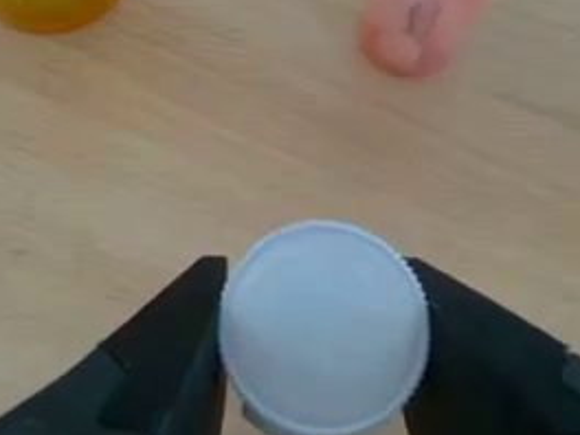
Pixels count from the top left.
[request] For the spot at 288,315 and the spot at 572,304, whose distance to the camera is larger? Answer in a sentence.
[reply] It's the spot at 572,304.
[request] how far the spot at 299,80 from the spot at 403,207
Measure in centimetres. Answer in a sentence.
[reply] It's about 3.7cm.
[request] I want to know how far the spot at 299,80 is from the camera. Measure in centimetres. Answer in a sentence.
[reply] It's 16.2cm away.
[request] Estimate the distance that separates the spot at 572,304 and the spot at 132,5. Measure in centimetres. Tell me briefly.
[reply] ~11.8cm
[request] please estimate depth for the spot at 363,69
Measure in centimetres. Answer in a sentence.
[reply] I'd estimate 16.4cm.
[request] Estimate the distance that separates the spot at 363,69 and the spot at 288,315. Measure in centimetres. Tell me briefly.
[reply] Looks like 8.8cm.
[request] Could you estimate how far the spot at 132,5 is from the camera, in centimetres? Tell me briefly.
[reply] Roughly 16.4cm.
